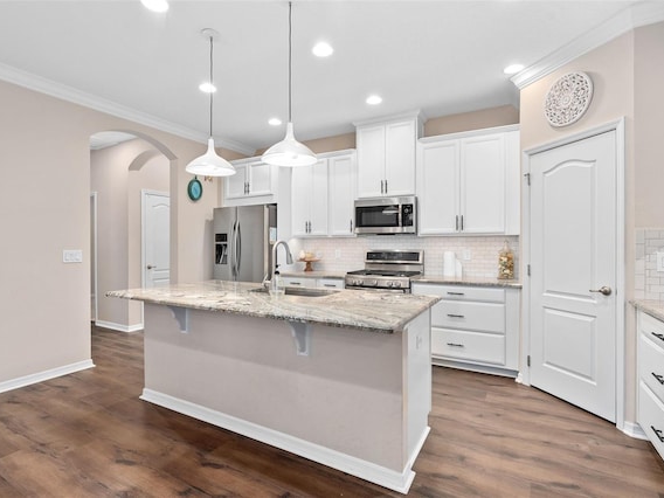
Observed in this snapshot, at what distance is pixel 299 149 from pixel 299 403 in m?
1.58

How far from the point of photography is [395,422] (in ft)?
5.97

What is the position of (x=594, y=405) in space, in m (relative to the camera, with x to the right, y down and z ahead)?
(1.87, 1.12, 2.60)

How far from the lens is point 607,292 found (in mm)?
2507

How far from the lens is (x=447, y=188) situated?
3896 mm

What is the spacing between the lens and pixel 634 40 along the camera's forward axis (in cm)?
237

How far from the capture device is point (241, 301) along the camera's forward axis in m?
2.16

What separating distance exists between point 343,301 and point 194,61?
7.74 feet

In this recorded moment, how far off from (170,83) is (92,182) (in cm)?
314

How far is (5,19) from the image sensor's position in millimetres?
2387

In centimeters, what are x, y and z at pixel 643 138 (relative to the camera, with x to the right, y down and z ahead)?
(200, -71, 234)

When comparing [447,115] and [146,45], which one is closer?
[146,45]

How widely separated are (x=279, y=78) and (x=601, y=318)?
3210 mm

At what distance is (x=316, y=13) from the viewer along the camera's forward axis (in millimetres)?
2348

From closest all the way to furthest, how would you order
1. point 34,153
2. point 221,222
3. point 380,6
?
point 380,6 → point 34,153 → point 221,222

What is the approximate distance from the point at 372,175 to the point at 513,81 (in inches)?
65.7

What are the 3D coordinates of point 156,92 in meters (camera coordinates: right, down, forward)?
(-1.76, -1.56, 3.56)

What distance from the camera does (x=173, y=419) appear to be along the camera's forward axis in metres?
2.55

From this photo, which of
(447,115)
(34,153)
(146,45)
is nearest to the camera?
(146,45)

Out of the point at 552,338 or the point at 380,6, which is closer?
the point at 380,6

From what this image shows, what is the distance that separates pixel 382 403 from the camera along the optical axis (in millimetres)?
1854

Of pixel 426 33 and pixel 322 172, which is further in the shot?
pixel 322 172

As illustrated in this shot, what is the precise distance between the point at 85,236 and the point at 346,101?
3032 millimetres
